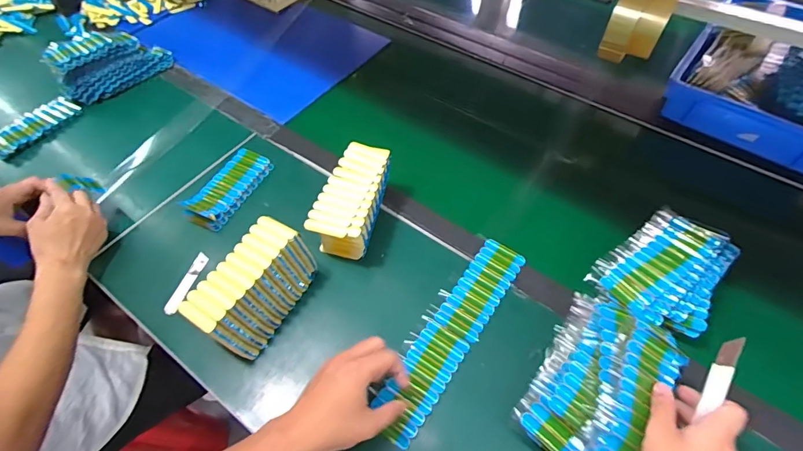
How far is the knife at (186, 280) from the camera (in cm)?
61.8
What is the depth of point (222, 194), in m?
0.695
